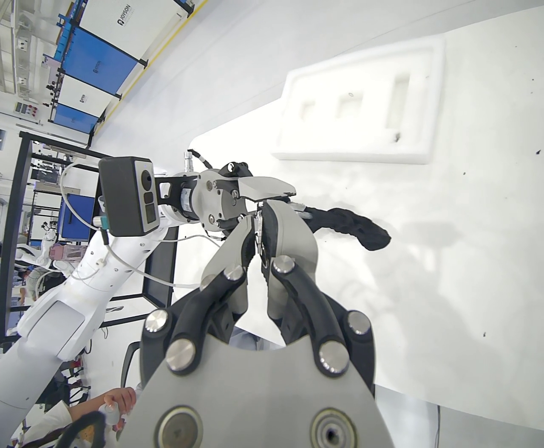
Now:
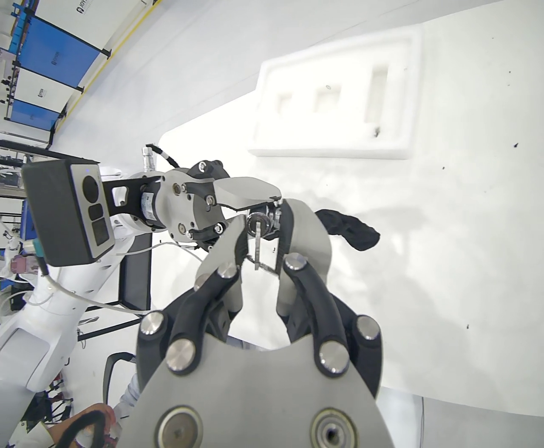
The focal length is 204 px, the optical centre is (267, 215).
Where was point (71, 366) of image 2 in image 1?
[92, 355]
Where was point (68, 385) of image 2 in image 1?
[87, 373]
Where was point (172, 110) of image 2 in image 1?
[202, 117]
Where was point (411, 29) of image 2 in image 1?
[433, 39]
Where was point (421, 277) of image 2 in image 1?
[438, 282]
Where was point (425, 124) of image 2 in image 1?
[446, 131]
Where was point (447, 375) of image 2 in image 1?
[460, 383]
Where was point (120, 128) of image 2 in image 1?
[153, 133]
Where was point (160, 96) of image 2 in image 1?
[191, 103]
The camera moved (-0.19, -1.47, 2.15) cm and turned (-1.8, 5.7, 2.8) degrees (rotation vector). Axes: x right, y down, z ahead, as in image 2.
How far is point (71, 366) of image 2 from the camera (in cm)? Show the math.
Same point in image 1: (92, 355)
Lens distortion: too large to triangulate
Depth by eye ≈ 215.0 cm
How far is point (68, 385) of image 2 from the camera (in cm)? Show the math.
Same point in image 1: (87, 373)
Lens distortion: too large to triangulate
Depth by eye ≈ 216.8 cm
